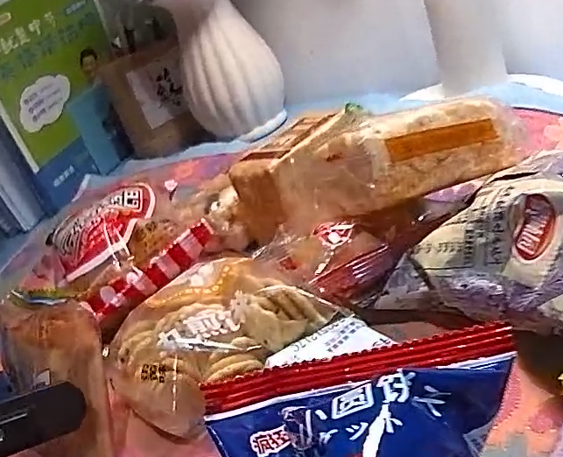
Work out how far the spot at <433, 340> is from the camera's viewpoint.
Approximately 141 millimeters
is the spot at <410, 128> nearer to camera compared to the spot at <253, 158>
(yes/no)
Yes
Is the spot at <474, 228> in front of the spot at <407, 247>, as seen from the camera? (yes/no)
Yes
